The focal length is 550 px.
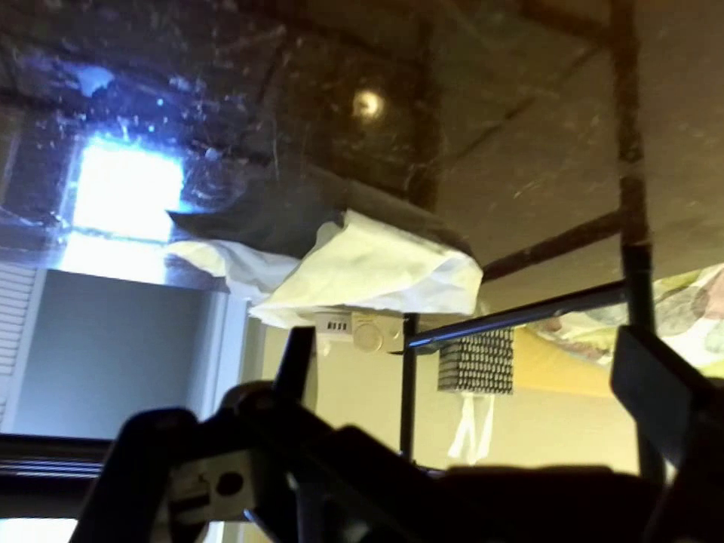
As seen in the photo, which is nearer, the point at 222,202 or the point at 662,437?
the point at 662,437

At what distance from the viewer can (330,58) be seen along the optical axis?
7.14 inches

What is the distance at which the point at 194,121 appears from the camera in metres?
0.227

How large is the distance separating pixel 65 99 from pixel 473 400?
1.023 meters

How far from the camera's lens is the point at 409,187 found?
27.4 centimetres

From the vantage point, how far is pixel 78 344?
218.1cm

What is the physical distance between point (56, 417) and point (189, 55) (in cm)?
227.0

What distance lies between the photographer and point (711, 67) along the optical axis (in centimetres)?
17.1

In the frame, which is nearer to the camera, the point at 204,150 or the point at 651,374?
the point at 651,374

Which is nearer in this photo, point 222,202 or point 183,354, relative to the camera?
point 222,202

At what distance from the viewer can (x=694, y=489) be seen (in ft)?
0.265

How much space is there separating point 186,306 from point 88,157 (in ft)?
7.260

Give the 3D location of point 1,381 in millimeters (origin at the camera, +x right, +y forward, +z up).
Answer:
(-1264, 1945, -388)

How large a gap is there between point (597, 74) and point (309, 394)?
13.7 centimetres

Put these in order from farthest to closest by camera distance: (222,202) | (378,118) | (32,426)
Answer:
(32,426), (222,202), (378,118)

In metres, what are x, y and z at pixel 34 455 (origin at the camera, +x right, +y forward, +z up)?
(-0.119, 0.201, -0.067)

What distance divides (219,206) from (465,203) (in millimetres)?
139

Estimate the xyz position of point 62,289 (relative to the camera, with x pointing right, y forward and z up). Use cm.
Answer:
(-119.1, 221.1, -7.1)

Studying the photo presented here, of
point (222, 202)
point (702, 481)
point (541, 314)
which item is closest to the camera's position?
point (702, 481)

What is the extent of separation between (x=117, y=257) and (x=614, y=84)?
0.390m

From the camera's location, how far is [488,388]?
109.3 centimetres

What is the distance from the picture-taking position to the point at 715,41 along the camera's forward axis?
16.0 cm

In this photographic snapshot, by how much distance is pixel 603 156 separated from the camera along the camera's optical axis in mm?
229
